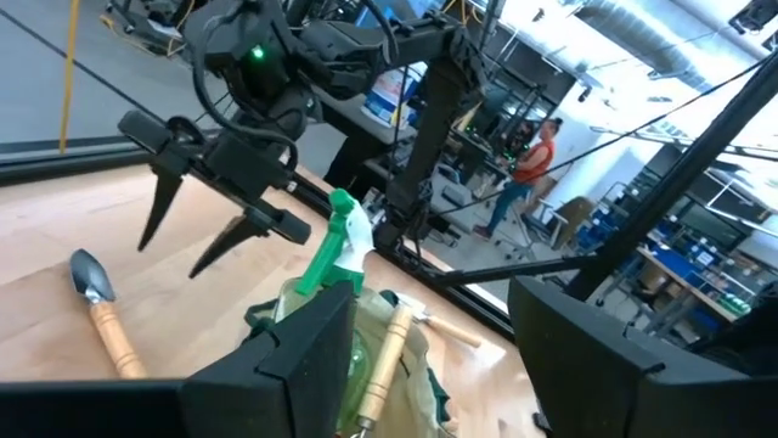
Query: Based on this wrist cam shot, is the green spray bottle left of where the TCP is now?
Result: yes
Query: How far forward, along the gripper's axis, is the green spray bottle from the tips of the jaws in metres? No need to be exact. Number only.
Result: 0.16
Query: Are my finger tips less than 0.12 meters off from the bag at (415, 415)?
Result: no
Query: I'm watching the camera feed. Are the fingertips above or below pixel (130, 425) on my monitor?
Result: above
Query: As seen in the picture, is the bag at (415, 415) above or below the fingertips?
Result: below
